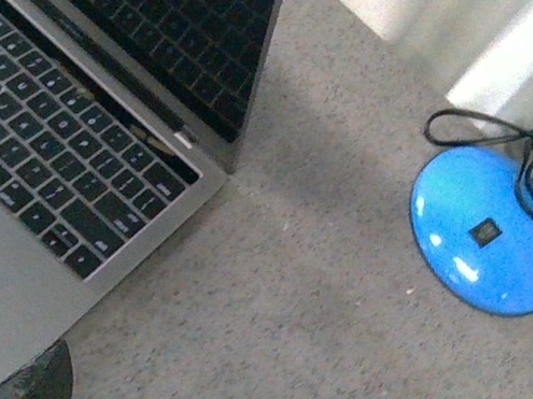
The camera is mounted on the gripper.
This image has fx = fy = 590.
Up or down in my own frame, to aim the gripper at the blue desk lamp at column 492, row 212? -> Down
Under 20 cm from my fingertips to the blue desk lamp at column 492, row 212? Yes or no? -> No
